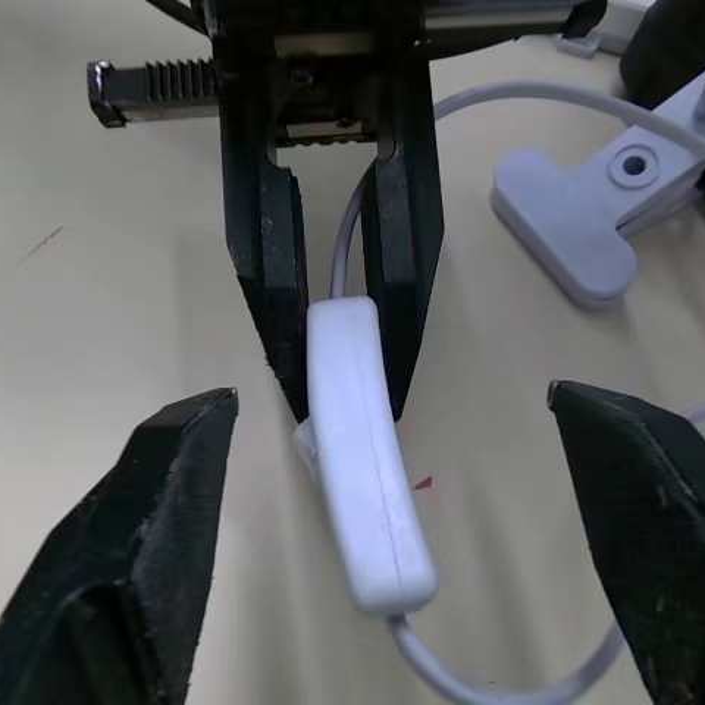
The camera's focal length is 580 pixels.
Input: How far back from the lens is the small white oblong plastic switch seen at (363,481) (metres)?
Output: 0.089
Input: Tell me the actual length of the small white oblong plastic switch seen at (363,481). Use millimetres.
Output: 52
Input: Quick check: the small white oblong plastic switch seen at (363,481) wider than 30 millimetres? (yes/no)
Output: No.
